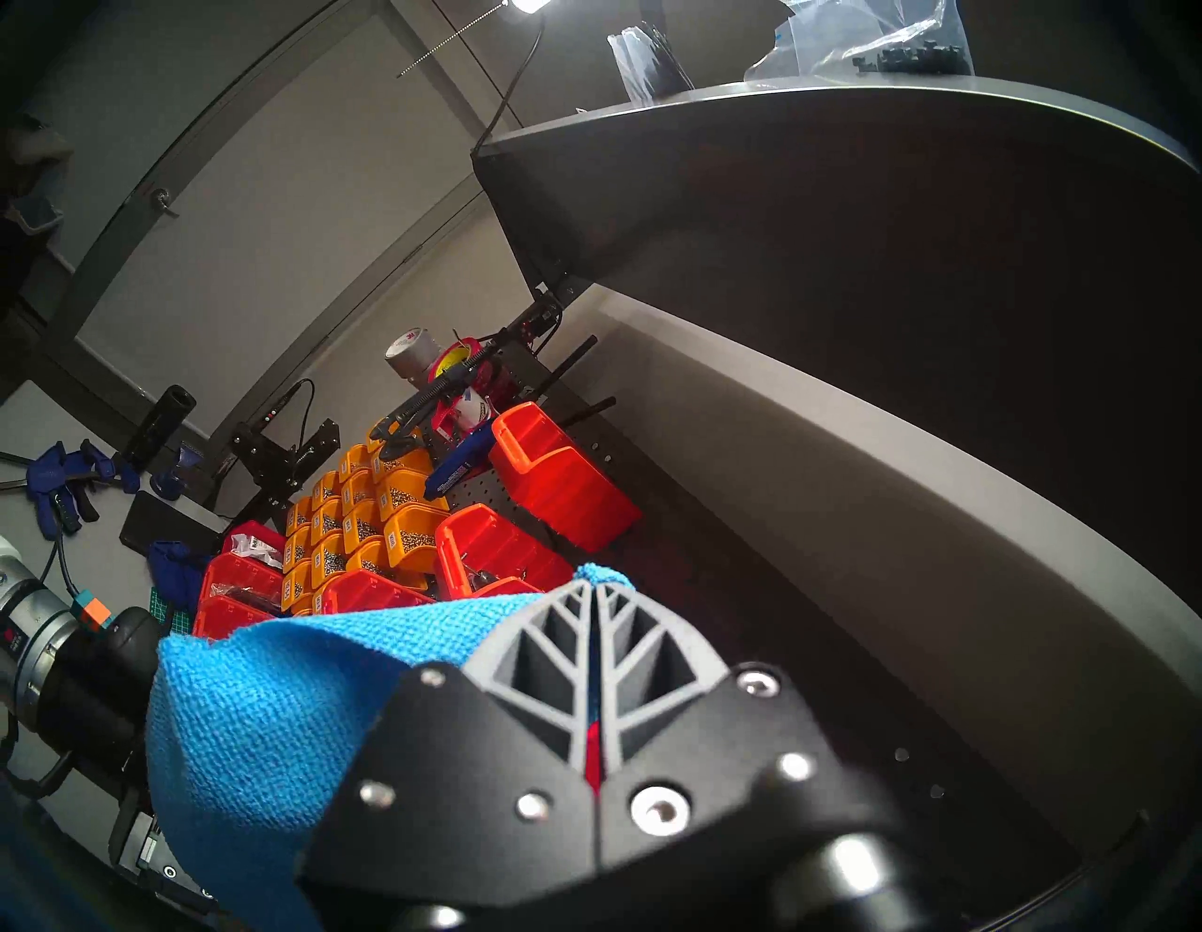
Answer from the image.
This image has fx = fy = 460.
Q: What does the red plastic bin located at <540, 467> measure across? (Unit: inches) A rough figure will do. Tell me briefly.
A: About 3 inches, judging by the image.
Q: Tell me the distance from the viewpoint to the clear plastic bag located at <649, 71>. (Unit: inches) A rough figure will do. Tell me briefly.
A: Approximately 13 inches.
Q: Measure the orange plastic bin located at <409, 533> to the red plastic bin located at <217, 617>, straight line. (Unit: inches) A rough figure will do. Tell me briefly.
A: Estimated: 12 inches.
